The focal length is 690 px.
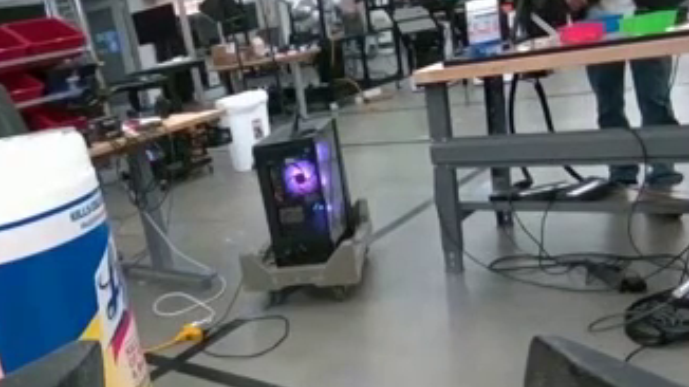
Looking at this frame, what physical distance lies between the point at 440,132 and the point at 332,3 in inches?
96.52

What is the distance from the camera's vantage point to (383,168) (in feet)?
11.976

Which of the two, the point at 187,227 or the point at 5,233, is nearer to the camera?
the point at 5,233

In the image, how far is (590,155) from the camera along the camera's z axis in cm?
196.2

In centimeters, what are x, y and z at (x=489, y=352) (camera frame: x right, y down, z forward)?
(38.1, 42.8, 188.3)

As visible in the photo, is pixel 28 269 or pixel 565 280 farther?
pixel 565 280

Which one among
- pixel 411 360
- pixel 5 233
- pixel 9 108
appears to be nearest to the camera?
pixel 5 233

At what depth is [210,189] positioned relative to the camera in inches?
155.02

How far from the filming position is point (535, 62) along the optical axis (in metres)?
1.747

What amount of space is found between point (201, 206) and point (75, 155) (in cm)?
342.3

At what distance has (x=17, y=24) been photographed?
320.2 cm

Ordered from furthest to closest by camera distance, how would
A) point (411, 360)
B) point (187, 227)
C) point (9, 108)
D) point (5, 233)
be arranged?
1. point (187, 227)
2. point (9, 108)
3. point (411, 360)
4. point (5, 233)

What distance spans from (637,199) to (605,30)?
0.751 m

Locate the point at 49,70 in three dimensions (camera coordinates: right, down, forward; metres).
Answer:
(-1.422, -0.595, 3.176)

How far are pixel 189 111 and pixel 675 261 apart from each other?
6.397 ft

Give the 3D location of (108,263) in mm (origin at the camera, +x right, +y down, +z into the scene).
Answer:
(-129, 38, 359)

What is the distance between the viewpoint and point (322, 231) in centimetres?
240.4

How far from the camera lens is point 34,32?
10.562 feet

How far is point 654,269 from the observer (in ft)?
7.438

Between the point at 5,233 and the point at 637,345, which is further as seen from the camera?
the point at 637,345

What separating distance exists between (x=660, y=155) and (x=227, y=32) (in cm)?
284.2

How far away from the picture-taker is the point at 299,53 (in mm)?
4291

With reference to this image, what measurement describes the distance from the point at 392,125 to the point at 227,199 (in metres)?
1.222
